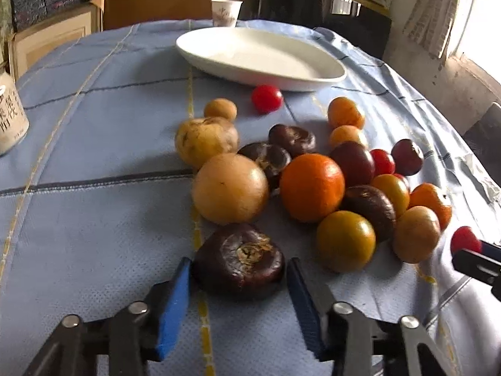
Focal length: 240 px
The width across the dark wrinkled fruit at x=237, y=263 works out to 2in.
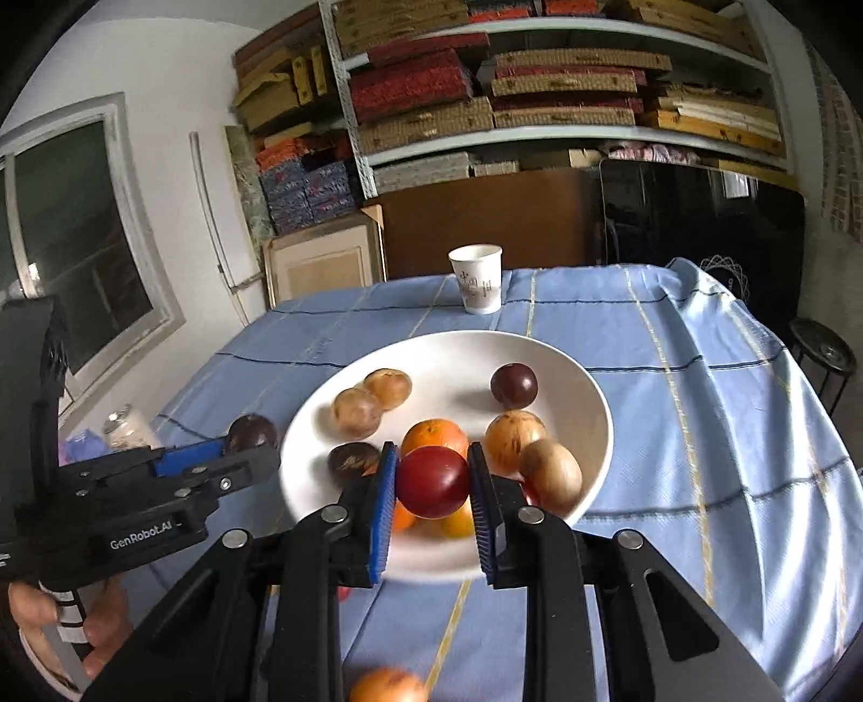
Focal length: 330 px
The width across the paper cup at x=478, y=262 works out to 2in.
